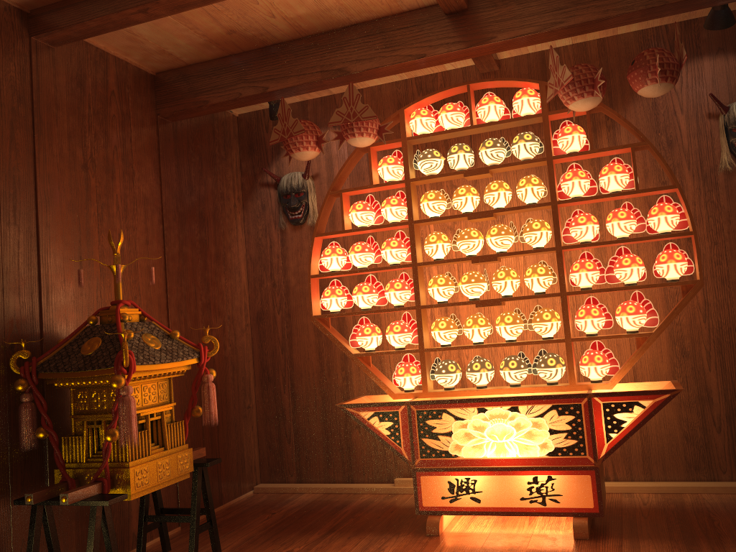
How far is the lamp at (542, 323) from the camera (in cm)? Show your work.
Endpoints: (530, 312), (558, 330)
Actual size ≈ 15.9 cm
Apparent size = √((558 - 530)² + (330 - 312)²) = 33 px
Focal length ≈ 640 px
Distance = focal length × actual size / apparent size = 640 × 15.9 / 33 = 308.4 cm
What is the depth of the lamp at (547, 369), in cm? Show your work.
Endpoints: (535, 356), (563, 376)
Actual size ≈ 16.5 cm
Apparent size = √((563 - 535)² + (376 - 356)²) = 34 px
Distance = focal length × actual size / apparent size = 640 × 16.5 / 34 = 310.6 cm
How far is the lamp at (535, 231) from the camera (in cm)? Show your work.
Endpoints: (519, 233), (552, 233)
Actual size ≈ 16.1 cm
Apparent size = 552 - 519 = 33 px
Distance = focal length × actual size / apparent size = 640 × 16.1 / 33 = 312.2 cm
